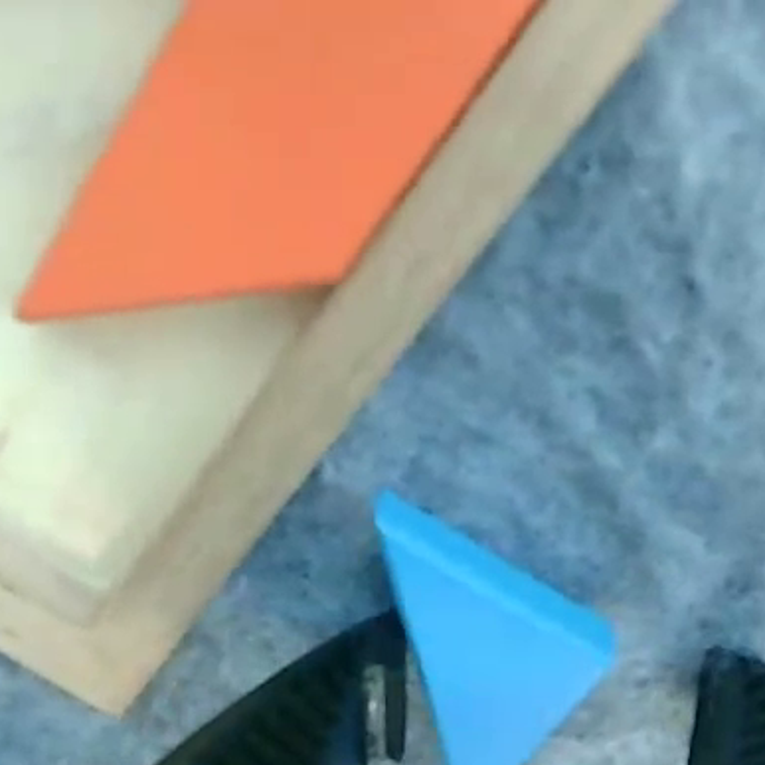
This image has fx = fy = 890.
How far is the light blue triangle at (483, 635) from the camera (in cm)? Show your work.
Actual span ≈ 2.1 cm
Edge pixels: (418, 656), (579, 605)
Span in the image = √((579 − 418)² + (656 − 605)²) = 169 px
Distance = focal length × actual span / span in the image = 890 × 2.1 / 169 = 11.1 cm
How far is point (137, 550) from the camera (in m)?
0.11
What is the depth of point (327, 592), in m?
0.11
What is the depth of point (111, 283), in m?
0.09
